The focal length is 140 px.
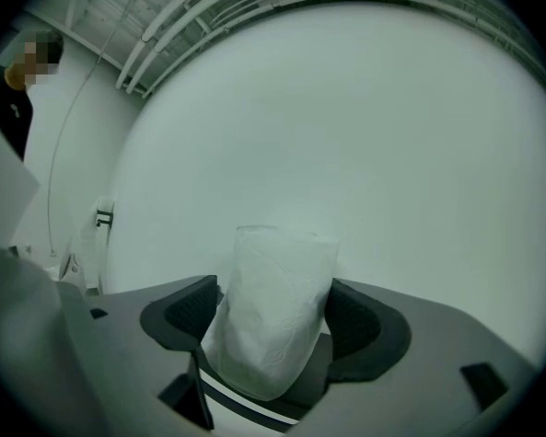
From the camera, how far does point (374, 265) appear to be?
5.11 inches

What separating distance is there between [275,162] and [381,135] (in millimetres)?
151

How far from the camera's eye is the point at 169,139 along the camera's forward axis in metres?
0.352

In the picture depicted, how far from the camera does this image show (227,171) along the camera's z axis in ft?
0.730

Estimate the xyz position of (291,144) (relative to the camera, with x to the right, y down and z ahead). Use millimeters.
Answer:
(27, -107, 186)

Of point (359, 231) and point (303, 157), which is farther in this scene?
point (303, 157)

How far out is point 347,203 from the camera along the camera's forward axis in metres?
0.149

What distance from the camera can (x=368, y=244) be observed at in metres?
0.135

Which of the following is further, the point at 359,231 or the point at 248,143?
the point at 248,143

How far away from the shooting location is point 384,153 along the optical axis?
0.138m

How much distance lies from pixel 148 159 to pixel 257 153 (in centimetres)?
52.2

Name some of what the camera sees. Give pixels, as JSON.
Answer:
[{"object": "roll", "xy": [272, 320]}]

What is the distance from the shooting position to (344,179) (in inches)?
6.05

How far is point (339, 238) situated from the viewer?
14.8 centimetres

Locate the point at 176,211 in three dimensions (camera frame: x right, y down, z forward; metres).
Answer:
(-0.210, -0.014, 0.265)

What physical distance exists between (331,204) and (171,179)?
360 millimetres

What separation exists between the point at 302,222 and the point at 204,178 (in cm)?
19.9

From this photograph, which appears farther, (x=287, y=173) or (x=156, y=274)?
(x=156, y=274)
